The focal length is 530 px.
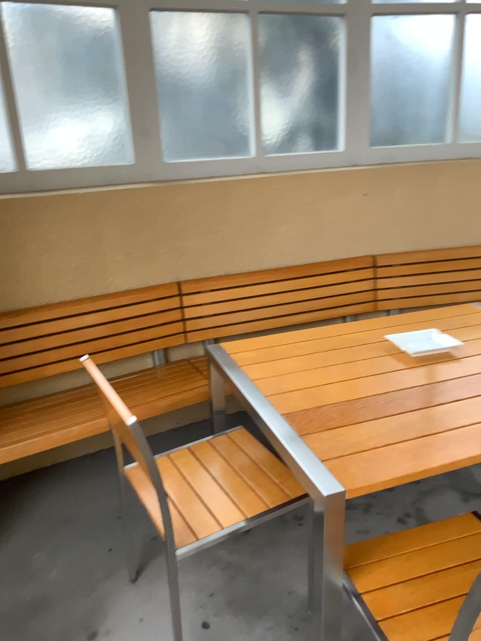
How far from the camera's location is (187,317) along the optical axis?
257cm

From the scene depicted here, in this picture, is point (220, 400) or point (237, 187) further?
point (237, 187)

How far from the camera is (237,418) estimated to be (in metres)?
2.56

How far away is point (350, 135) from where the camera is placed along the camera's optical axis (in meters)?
2.83

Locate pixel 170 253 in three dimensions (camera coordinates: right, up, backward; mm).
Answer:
(-331, 291, -2537)

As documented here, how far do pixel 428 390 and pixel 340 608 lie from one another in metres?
0.63

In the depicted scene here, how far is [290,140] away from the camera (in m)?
2.79

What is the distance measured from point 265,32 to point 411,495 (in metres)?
2.23

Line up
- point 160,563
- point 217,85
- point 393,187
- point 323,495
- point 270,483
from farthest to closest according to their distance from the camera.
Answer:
point 393,187, point 217,85, point 160,563, point 270,483, point 323,495

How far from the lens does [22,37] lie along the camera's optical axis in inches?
84.6

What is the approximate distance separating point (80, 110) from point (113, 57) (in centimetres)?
27

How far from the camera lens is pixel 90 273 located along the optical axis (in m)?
2.38

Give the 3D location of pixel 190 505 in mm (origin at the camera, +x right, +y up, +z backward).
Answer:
(-139, -546, -1500)

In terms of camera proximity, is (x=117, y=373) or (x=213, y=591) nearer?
(x=213, y=591)

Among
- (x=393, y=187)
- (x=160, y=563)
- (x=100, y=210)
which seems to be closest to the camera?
(x=160, y=563)

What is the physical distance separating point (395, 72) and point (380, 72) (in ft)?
0.27

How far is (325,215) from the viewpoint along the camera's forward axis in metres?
2.78

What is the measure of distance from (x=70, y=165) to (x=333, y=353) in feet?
4.80

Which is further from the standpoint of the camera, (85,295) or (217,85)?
(217,85)

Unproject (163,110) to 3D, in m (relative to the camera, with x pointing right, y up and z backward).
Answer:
(-0.36, 0.97, -2.51)

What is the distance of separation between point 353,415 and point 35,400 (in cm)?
153

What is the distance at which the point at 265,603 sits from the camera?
1.71 m

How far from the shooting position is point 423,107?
2.89 meters
